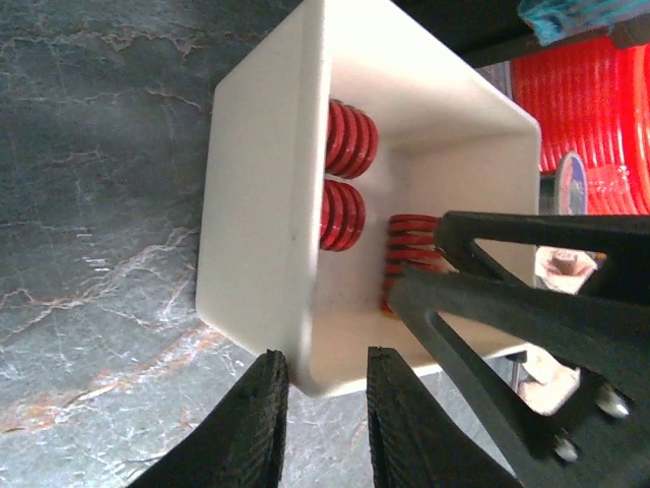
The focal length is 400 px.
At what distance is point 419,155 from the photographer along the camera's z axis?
22.4 centimetres

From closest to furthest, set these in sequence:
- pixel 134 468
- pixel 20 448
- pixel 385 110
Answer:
pixel 20 448, pixel 134 468, pixel 385 110

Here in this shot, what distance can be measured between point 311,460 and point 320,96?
0.544 feet

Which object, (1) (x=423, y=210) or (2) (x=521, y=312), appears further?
(1) (x=423, y=210)

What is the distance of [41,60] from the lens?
11.8 centimetres

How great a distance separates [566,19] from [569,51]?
0.15 meters

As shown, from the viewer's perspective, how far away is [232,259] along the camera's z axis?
0.12m

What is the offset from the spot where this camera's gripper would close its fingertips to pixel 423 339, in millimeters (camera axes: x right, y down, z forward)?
(29, -4, 32)

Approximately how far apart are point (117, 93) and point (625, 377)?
16.5 cm

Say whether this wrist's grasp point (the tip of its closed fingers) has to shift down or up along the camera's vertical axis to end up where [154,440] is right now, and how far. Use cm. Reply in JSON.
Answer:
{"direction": "down", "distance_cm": 3.4}

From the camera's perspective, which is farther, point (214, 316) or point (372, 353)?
point (214, 316)

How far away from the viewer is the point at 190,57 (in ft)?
0.49

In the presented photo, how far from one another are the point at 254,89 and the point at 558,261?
1.210 feet

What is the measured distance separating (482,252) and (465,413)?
18.3 centimetres

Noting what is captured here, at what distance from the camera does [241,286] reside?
0.385 feet

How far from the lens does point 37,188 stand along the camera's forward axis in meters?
0.12

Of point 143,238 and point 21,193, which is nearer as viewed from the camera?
point 21,193

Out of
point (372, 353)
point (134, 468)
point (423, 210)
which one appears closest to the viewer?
point (372, 353)

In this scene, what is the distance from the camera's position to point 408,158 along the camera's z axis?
22.7 centimetres

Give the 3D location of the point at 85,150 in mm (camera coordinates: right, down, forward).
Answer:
(-78, -31, 125)

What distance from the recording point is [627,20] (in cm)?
19.0

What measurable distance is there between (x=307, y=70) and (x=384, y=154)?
0.13 metres

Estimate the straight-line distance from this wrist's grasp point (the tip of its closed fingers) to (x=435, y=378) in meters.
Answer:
0.18

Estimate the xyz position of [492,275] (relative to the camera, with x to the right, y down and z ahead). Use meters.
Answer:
(0.062, 0.010, 0.153)

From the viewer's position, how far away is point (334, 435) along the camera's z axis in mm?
197

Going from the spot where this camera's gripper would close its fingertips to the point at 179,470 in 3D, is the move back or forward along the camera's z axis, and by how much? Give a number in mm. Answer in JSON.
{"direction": "back", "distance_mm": 42}

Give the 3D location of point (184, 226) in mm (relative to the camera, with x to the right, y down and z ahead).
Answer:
(-54, -8, 146)
